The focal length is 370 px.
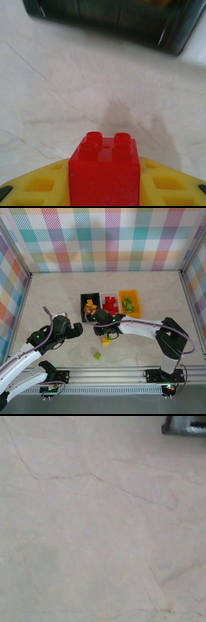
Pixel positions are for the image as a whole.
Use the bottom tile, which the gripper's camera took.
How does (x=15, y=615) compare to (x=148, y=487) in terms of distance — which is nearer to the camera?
(x=15, y=615)

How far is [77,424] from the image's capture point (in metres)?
0.246

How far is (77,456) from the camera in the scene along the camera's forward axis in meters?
0.244

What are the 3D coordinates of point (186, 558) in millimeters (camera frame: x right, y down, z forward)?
(57, 27, 250)

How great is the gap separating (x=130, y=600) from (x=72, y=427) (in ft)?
0.388

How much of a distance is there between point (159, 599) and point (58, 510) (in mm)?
86

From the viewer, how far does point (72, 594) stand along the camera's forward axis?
23.5cm

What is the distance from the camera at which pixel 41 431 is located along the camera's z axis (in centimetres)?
24.2

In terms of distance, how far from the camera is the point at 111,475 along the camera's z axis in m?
0.247

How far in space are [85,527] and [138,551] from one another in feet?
0.124

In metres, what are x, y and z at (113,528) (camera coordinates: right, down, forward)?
(0.008, 0.006, 0.243)

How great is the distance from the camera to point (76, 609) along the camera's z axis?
0.234 m

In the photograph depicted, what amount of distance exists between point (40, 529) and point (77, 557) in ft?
0.094

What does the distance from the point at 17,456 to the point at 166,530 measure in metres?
0.107

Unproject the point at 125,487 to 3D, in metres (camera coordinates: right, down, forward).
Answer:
(0.015, -0.021, 0.247)

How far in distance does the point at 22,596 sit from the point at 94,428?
0.115 metres

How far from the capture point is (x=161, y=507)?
0.821ft

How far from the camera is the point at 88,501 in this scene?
0.795ft

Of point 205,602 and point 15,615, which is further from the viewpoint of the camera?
point 205,602

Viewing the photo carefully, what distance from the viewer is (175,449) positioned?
25.6 cm
